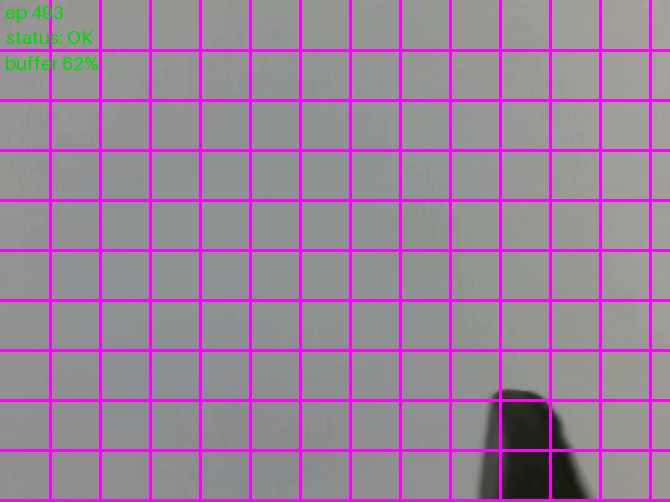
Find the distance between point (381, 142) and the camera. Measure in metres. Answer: 0.375
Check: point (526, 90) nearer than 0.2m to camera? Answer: No
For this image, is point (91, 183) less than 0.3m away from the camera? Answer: No
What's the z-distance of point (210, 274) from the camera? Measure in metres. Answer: 0.382
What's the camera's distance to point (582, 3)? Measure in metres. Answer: 0.367
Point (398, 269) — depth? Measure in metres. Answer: 0.386
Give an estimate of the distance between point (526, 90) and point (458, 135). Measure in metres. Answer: 0.037
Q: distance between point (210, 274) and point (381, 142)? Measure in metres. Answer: 0.103
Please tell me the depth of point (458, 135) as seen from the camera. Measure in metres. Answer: 0.376
